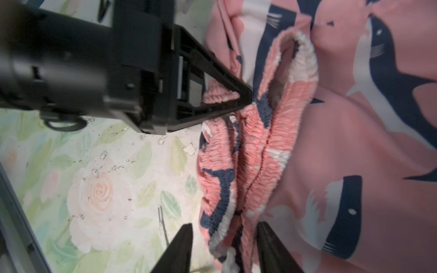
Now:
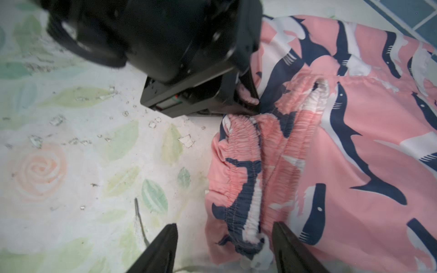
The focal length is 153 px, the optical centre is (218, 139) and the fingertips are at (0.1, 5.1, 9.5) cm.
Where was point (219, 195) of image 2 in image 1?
[206, 203]
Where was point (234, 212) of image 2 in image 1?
[212, 222]
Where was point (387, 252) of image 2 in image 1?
out of view
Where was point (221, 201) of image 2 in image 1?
[207, 210]
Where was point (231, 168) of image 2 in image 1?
[207, 178]
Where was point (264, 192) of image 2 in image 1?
[245, 198]
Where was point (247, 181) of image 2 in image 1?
[221, 191]
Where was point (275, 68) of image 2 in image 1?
[263, 39]
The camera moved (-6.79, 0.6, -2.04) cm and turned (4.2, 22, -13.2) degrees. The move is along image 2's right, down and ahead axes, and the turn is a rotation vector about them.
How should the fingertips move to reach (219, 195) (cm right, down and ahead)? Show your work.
Same point in image 1: (206, 203)
Lens distortion: small
With the camera's turn undone = (206, 203) rotated by (-4.2, -22, 13.2) degrees = (121, 214)
Parallax in x = 121 − 219 = -98 px
Pixels from centre = 121 − 218 = -97 px
Depth = (focal length × move right − pixels from centre × move ahead) / parallax = (153 × (-6.79) − (-97) × (-2.04)) / (-98) = (-1038.87 − 197.88) / (-98) = -1236.75 / (-98) = 12.6 cm
Right of the camera ≈ 0.0 cm
Down from the camera ≈ 4.3 cm
From the fingertips = (right, down, depth) − fingertips = (0.0, 4.3, 12.6) − (0.1, 5.1, 9.5) = (-0.1, -0.8, 3.1) cm
If I closed now, would that point be between the fingertips? no
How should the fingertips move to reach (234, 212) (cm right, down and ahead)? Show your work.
Same point in image 1: (212, 222)
Lens distortion: small
With the camera's turn undone = (212, 222) rotated by (-4.2, -22, 13.2) degrees = (123, 237)
Parallax in x = 123 − 234 = -111 px
Pixels from centre = 123 − 218 = -95 px
Depth = (focal length × move right − pixels from centre × move ahead) / parallax = (153 × (-6.79) − (-95) × (-2.04)) / (-111) = (-1038.87 − 193.8) / (-111) = -1232.67 / (-111) = 11.1 cm
Right of the camera ≈ 1.1 cm
Down from the camera ≈ 5.0 cm
From the fingertips = (right, down, depth) − fingertips = (1.1, 5.0, 11.1) − (0.1, 5.1, 9.5) = (1.0, -0.1, 1.6) cm
If I closed now, would that point be between the fingertips? maybe
